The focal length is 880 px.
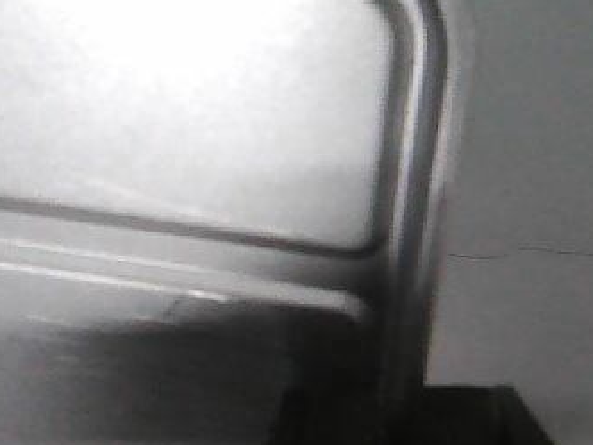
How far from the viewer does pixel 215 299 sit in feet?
0.398

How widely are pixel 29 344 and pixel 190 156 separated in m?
0.035

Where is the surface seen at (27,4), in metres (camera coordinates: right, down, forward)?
(-0.033, -0.027, 0.115)

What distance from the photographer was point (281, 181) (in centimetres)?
11.8

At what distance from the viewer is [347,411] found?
0.106 m

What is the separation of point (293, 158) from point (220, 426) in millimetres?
41

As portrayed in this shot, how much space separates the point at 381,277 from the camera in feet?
0.386

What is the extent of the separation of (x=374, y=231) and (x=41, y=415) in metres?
0.055

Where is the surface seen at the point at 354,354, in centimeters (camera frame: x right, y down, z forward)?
(0.8, 1.8, 11.9)

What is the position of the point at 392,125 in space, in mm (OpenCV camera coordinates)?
(12, -12, 113)

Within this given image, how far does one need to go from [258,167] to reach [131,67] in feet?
0.068

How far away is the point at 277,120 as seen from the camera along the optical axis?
0.381ft

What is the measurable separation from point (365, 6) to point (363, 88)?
1.0cm

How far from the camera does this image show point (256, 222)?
120 mm

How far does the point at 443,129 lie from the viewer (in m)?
0.111

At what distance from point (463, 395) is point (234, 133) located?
0.045 meters

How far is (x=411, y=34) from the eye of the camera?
0.109 m

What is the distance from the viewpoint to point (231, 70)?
11.5 centimetres
